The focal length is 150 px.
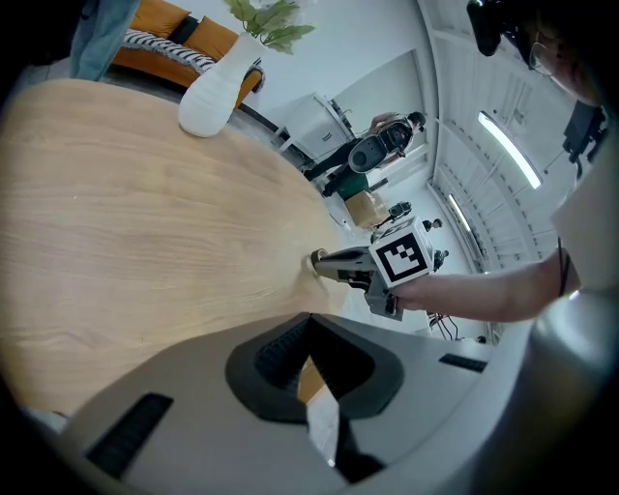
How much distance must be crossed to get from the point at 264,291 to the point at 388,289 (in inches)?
6.98

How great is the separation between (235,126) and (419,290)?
175.7 cm

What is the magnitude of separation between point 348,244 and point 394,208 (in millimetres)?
3369

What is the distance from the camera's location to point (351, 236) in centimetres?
215.0

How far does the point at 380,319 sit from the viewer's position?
166.9 centimetres

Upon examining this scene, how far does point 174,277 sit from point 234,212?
132 mm

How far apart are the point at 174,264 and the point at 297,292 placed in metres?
0.184

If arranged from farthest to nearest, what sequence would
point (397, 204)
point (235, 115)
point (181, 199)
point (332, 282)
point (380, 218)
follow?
point (397, 204) → point (380, 218) → point (235, 115) → point (332, 282) → point (181, 199)

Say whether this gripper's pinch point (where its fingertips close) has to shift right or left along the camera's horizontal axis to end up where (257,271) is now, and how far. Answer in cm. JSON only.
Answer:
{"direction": "left", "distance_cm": 8.4}

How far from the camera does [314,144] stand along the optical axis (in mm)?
1687

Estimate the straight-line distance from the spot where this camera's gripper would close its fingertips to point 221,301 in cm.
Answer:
11.7

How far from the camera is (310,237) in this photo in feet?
1.178

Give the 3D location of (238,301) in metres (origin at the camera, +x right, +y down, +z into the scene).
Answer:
(-0.088, 0.071, 0.164)

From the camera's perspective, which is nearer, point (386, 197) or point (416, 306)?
point (416, 306)

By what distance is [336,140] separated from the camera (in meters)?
1.697

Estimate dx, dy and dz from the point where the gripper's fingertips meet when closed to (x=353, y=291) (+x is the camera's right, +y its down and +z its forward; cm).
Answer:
(44.0, 43.1, 130.9)

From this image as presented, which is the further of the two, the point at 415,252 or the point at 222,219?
the point at 222,219

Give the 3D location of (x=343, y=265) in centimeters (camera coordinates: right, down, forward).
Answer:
(5.6, 3.5, 23.5)

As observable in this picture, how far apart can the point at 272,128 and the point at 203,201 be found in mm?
2193

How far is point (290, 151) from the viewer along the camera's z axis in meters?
1.842

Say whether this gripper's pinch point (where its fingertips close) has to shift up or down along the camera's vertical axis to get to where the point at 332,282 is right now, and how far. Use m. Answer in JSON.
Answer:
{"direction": "down", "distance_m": 0.039}

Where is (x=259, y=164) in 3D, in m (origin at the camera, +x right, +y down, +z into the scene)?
(-0.123, -0.197, 0.327)

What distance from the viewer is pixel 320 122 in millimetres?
1403

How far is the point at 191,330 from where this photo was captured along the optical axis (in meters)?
0.109

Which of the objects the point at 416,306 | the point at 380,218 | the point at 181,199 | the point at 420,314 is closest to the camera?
the point at 181,199

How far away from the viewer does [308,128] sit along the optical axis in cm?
144.3

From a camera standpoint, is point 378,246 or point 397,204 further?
point 397,204
